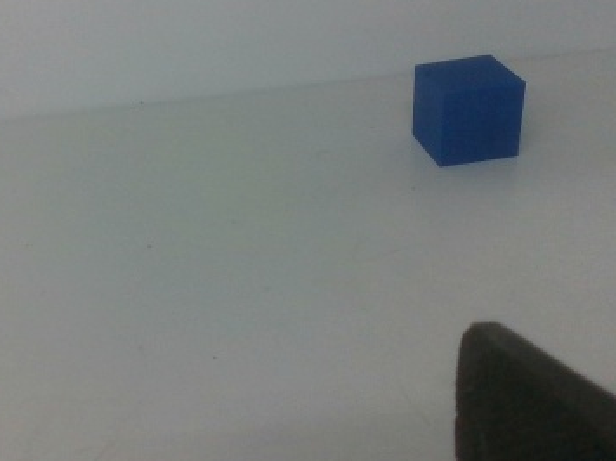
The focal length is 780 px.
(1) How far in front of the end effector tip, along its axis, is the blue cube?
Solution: Looks like 0.368 meters.
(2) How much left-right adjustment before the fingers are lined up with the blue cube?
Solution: 0.162 meters to the right, approximately.
